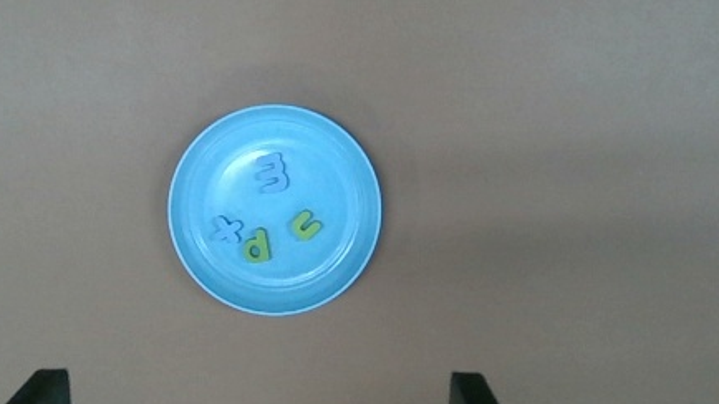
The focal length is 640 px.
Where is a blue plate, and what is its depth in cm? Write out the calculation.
Position in the image: (274, 191)
Edge pixels: (169, 210), (381, 210)
Span in pixels = 381 - 169 = 212 px
Real span ≈ 20.0 cm
Distance = focal length * real span / span in pixels = 640 * 20.0 / 212 = 60.4 cm
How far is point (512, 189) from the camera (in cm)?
62.8
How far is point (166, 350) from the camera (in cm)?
64.0
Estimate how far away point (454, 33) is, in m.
0.616
